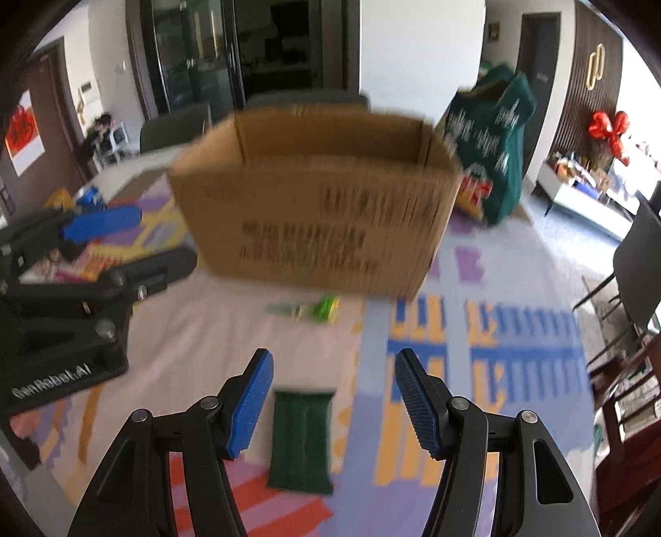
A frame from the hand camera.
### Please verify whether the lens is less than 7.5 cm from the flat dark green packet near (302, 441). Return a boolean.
false

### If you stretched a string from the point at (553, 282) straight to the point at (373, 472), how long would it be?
It's about 34.8 cm.

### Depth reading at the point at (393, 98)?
Close to 103.0 cm.

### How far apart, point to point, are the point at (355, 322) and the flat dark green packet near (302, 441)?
approx 12.5 cm

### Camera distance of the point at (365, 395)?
Somewhere near 20.6 cm.

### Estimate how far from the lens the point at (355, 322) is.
Close to 25.1 cm.

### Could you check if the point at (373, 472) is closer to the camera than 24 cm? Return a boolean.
true

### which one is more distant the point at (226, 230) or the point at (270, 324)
The point at (270, 324) is farther.

